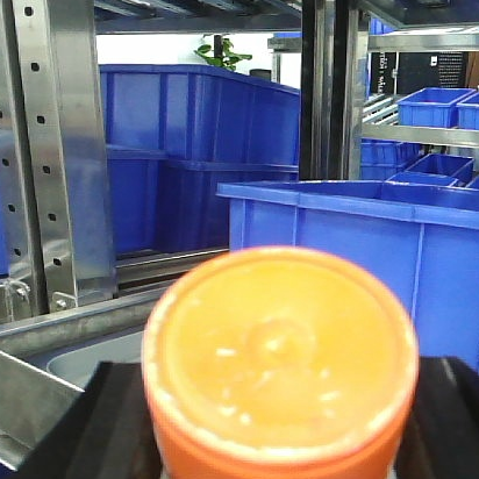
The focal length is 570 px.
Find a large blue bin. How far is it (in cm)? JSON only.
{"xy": [410, 255], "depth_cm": 54.8}
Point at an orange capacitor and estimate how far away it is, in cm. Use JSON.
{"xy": [281, 343], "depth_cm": 9.4}
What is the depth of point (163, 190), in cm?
99.3
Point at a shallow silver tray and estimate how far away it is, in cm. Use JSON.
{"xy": [9, 383], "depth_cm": 49.9}
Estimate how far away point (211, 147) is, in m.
1.003
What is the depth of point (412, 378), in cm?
9.1
